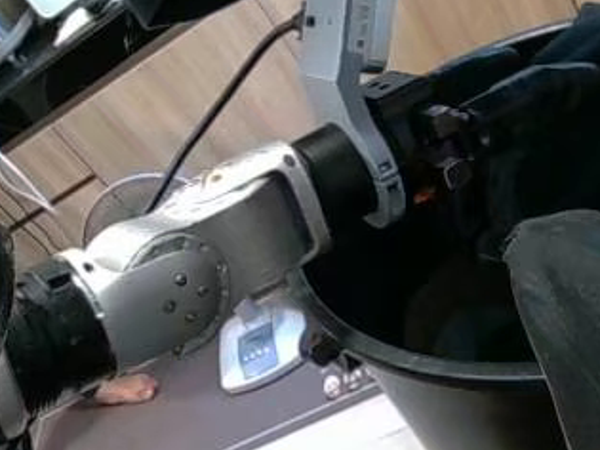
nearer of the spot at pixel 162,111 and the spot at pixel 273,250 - The spot at pixel 273,250.
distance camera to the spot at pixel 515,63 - 48.1 cm.
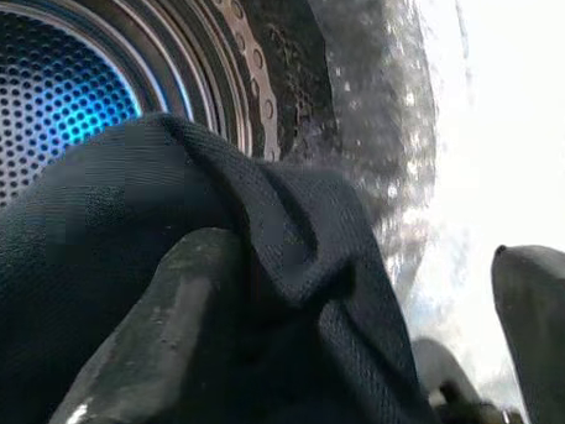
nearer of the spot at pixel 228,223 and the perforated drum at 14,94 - The spot at pixel 228,223.
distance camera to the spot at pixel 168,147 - 10.6 cm.
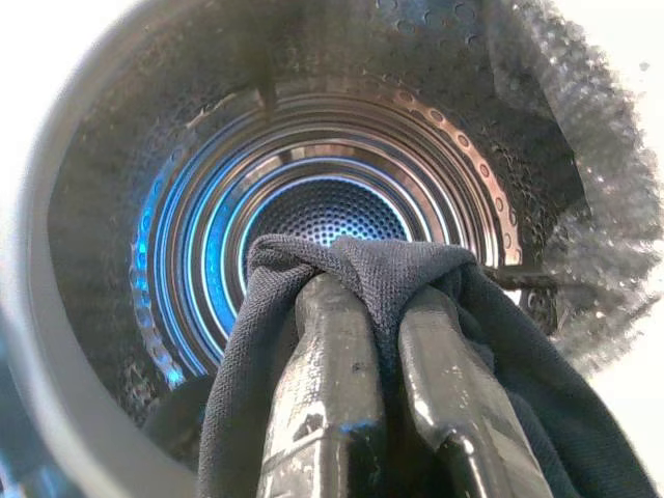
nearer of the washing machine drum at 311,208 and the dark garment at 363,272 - The dark garment.
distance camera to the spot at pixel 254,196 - 72.7 cm.
